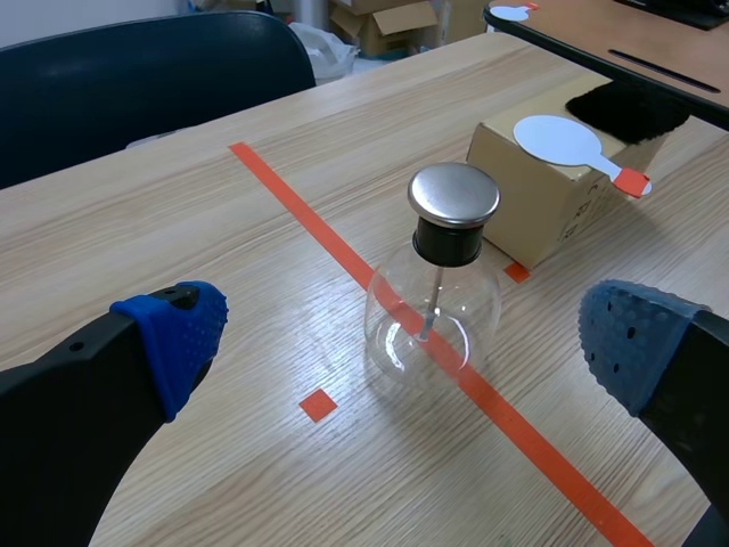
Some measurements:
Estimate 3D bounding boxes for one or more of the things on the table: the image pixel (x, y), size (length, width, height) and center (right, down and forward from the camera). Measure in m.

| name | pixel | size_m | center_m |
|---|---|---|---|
| clear glass bottle | [433, 305] | [0.080, 0.063, 0.152] | [0.044, 0.015, 0.285] |

